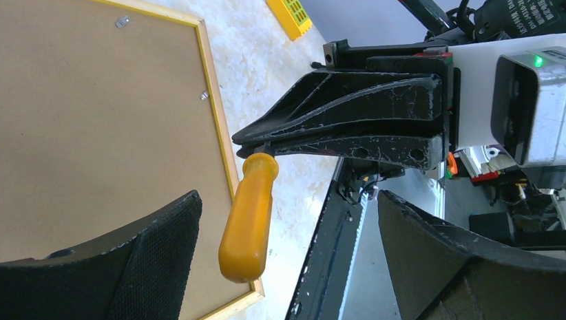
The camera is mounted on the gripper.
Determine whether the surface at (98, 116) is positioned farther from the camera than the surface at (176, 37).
Nope.

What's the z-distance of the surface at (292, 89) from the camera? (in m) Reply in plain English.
Maybe 0.216 m.

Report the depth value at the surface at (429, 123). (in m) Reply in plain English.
It's roughly 0.163 m from the lens.

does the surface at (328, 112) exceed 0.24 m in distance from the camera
Nope.

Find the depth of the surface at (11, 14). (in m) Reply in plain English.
Roughly 0.310 m from the viewpoint.

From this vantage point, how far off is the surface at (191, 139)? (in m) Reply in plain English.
Maybe 0.422 m.

